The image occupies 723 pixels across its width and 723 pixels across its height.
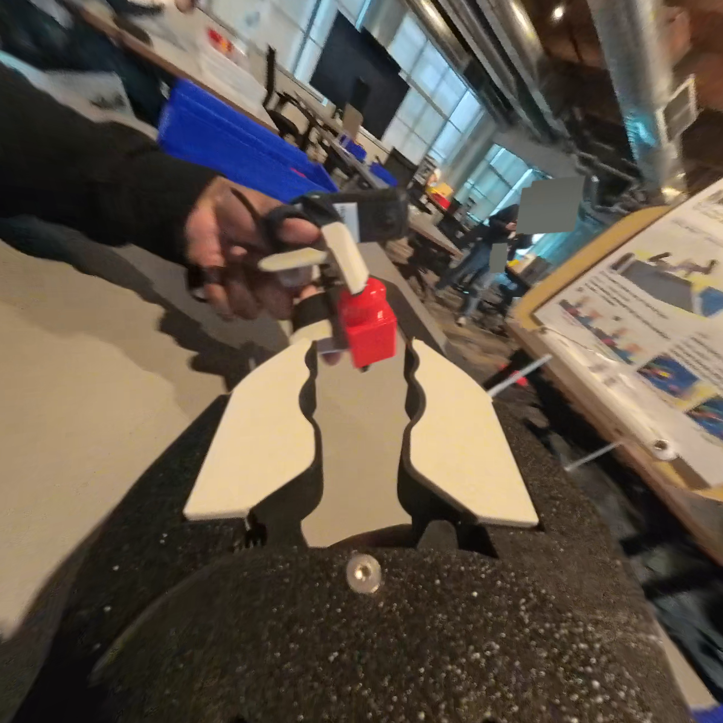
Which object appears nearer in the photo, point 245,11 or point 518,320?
point 518,320

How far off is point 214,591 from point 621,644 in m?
0.061

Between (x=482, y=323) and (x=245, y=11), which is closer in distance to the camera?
(x=245, y=11)

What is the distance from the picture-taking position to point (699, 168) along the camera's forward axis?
428.5 centimetres

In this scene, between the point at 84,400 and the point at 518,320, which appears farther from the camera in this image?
the point at 518,320

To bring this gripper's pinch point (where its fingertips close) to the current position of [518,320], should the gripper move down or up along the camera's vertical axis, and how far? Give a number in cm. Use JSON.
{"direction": "up", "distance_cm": 5.6}

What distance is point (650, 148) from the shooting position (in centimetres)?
361.0

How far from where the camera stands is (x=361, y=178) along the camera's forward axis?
2.972 m

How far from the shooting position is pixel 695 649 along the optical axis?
1533 mm

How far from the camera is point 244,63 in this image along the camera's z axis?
174.8 cm

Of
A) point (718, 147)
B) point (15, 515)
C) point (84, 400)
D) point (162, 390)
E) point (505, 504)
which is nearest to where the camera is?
point (505, 504)

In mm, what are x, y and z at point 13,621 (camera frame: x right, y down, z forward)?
(-149, 111, 130)

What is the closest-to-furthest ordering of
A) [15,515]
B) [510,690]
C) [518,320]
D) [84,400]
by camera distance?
[510,690], [15,515], [84,400], [518,320]

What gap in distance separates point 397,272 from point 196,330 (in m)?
0.611

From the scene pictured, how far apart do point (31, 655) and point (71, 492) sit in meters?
0.068

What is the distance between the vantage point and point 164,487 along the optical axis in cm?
6.5

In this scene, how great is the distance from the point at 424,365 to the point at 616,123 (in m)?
6.650

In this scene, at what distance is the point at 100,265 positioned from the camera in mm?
284

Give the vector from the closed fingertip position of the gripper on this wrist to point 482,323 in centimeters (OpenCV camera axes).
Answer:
(170.2, -52.1, 412.0)

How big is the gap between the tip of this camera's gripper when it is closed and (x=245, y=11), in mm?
2537

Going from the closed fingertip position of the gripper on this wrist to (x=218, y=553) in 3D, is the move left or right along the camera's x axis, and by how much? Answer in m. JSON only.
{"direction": "left", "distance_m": 0.025}

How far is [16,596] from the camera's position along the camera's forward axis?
134 millimetres

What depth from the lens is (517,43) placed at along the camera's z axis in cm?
423.8

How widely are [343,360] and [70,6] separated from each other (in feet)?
5.969

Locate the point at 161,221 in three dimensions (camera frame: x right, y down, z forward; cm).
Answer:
(-15.7, -11.0, 23.8)

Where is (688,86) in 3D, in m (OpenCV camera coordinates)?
(3.092, -2.597, 2.868)

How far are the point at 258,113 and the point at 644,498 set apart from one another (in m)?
2.484
